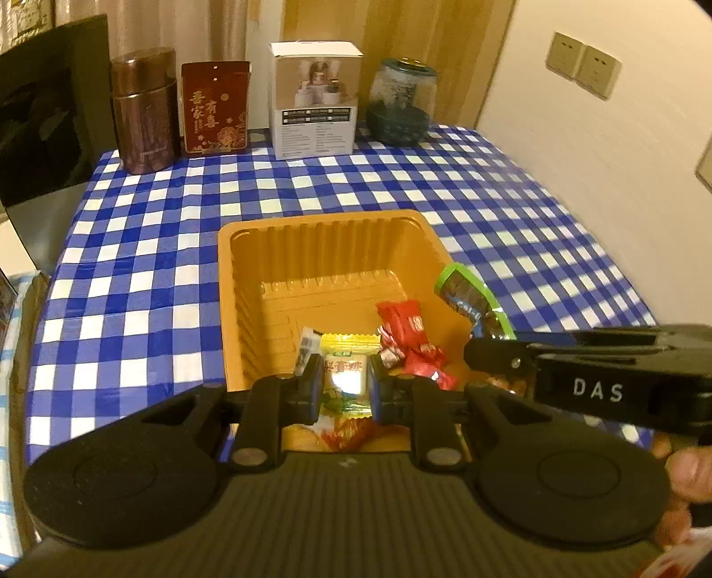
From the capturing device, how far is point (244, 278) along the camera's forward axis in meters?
0.299

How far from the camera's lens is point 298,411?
0.321 ft

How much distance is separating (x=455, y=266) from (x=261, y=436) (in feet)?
0.508

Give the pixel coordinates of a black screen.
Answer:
[49,111]

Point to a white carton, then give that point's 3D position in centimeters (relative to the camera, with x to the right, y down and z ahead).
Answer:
(316, 100), at (-4.7, -27.8, 45.6)

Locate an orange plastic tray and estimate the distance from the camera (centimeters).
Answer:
(312,249), 33.8 centimeters

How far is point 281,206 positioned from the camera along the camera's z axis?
43.7cm

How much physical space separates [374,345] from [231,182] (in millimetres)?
392

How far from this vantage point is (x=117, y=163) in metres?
0.461

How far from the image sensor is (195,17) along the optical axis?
0.887m

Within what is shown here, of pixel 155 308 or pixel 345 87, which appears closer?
pixel 155 308

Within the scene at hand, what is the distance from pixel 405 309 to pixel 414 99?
409 mm

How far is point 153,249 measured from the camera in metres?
0.350

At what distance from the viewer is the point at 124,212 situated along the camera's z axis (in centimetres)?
38.3

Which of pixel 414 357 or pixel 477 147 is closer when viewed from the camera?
pixel 414 357

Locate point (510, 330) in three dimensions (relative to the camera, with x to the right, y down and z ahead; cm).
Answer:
(9.3, 2.8, 17.1)

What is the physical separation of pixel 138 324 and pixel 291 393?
264 millimetres

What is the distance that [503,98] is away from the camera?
64.2 centimetres

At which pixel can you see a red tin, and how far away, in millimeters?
[216, 107], 439 millimeters

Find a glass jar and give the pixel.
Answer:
(401, 102)

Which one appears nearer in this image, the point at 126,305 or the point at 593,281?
the point at 126,305

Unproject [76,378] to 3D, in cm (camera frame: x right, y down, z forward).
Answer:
(-25.8, 9.2, 22.7)

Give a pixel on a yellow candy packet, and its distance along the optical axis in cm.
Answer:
[345, 351], 16.1 cm
